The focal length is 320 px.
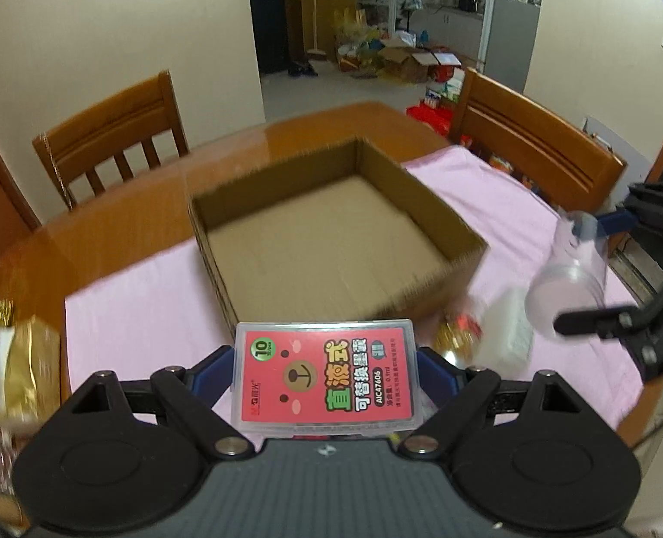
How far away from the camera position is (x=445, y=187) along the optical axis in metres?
0.463

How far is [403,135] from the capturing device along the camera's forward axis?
578 millimetres

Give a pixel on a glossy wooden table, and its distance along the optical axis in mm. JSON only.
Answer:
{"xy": [127, 226], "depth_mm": 432}

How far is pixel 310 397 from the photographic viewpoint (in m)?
0.129

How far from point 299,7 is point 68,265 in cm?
373.4

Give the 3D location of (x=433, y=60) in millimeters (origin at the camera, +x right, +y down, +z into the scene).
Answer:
(1024, -2090, 2615)

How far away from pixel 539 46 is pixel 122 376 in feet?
6.741

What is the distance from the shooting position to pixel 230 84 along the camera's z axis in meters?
1.755

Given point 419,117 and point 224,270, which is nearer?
point 224,270

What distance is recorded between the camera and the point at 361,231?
0.392 meters

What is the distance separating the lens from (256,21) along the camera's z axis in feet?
9.063

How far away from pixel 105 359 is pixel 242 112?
2050 millimetres

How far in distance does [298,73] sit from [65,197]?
3.105 m

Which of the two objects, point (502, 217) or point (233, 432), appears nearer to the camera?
point (233, 432)

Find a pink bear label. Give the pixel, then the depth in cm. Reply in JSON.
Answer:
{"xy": [325, 373], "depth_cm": 13.3}

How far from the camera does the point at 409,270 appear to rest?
35.2 cm

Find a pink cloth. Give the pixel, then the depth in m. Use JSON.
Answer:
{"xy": [136, 308], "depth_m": 0.337}

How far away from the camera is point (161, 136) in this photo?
1.750m

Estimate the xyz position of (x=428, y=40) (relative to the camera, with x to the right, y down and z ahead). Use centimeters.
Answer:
(141.2, -329.5, 361.6)

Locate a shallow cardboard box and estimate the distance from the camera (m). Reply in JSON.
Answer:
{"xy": [330, 235], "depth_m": 0.388}

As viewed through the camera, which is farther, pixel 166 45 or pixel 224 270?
pixel 166 45
